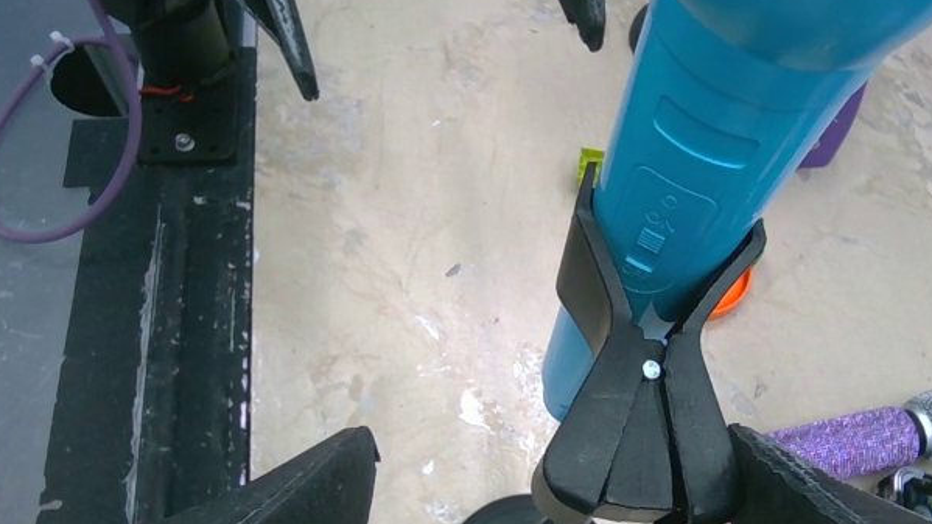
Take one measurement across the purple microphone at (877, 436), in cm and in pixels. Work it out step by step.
Physical span: about 3.8 cm
Edge pixels: (871, 411), (886, 468)
Span in pixels = sqrt((886 - 871)^2 + (468 - 411)^2) = 59 px
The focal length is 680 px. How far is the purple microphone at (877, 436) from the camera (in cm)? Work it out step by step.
Depth = focal length * physical span / span in pixels = 680 * 3.8 / 59 = 43.8 cm
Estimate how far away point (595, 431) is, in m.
0.130
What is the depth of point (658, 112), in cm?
11.1
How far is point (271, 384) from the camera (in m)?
0.441
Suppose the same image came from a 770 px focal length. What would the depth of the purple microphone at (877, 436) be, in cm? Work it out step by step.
Depth = focal length * physical span / span in pixels = 770 * 3.8 / 59 = 49.6 cm
